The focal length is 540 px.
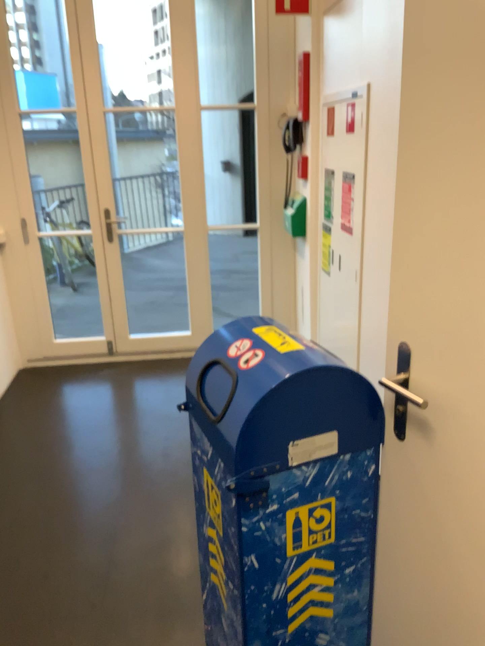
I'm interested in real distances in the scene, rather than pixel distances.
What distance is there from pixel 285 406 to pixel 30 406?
8.81ft

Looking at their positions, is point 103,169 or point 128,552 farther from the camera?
point 103,169

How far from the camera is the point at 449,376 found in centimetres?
103

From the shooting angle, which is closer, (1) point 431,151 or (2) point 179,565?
(1) point 431,151

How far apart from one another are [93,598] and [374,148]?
80.7 inches

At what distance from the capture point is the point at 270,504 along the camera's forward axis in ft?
3.97

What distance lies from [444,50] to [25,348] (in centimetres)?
362

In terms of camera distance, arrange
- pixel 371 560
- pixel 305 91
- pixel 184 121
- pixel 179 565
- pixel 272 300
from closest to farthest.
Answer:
pixel 371 560 < pixel 179 565 < pixel 305 91 < pixel 184 121 < pixel 272 300

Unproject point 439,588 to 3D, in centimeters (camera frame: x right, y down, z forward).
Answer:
(42, 58, 115)

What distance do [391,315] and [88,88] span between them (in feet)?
9.85

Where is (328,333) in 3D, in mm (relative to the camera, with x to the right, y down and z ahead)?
(513, 101, 3191)

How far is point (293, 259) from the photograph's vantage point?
380 centimetres

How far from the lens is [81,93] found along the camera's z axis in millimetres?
3451

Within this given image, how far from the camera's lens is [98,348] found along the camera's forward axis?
4.03m

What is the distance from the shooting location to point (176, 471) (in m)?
2.66

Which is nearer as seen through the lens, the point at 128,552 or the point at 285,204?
the point at 128,552

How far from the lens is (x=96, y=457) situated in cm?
281

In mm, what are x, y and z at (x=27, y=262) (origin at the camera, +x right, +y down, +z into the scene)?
(-1481, -371, 3752)

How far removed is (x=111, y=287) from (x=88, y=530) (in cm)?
192

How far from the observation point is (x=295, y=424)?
3.83 ft

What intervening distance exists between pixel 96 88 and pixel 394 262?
2.99 meters

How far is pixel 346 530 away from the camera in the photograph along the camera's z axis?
131 cm

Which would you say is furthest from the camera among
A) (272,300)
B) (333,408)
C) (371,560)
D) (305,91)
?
(272,300)
